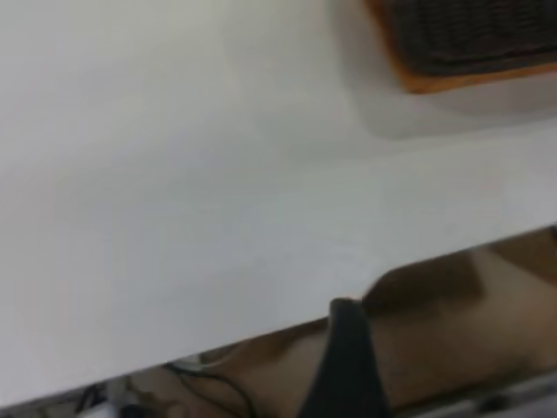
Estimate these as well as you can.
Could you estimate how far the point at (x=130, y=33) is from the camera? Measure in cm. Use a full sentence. The camera is separated from the point at (x=130, y=33) by 54.9 cm.
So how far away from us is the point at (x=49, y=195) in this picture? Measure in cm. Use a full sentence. Measured from the camera, the point at (x=49, y=195) is 50.8 cm away.
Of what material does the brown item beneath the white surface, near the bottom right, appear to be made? Cardboard
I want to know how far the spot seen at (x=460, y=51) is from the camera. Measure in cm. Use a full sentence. The spot seen at (x=460, y=51) has a depth from the camera of 41.4 cm.
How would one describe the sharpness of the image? Noticeably blurry
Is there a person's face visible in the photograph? No, there is not.
